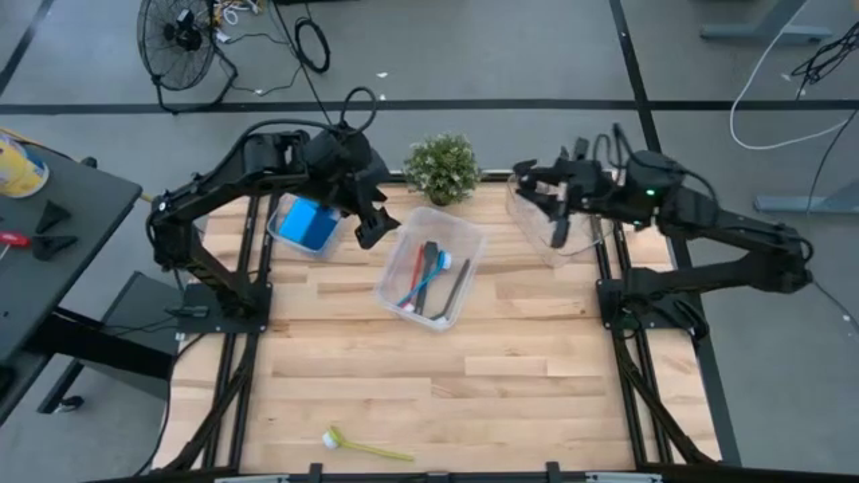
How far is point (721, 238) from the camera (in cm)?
66.6
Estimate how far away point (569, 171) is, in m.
0.688
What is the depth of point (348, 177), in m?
0.655
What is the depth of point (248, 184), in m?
0.560
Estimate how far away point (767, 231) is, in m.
0.657
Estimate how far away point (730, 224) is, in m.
0.650
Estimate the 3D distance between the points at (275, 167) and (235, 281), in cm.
44.1
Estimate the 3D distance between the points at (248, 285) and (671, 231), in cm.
82.2
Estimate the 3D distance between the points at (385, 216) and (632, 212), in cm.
37.8
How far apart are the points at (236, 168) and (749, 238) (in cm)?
75.0
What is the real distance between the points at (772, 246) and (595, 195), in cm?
29.9
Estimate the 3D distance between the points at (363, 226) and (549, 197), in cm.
29.7
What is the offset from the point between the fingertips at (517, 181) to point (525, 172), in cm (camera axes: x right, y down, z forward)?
1.2, -1.5, -0.6
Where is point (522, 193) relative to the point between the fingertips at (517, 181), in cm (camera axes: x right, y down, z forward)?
0.6, 2.2, -1.2
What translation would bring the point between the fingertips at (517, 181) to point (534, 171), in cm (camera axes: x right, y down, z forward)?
2.7, -1.6, -1.0
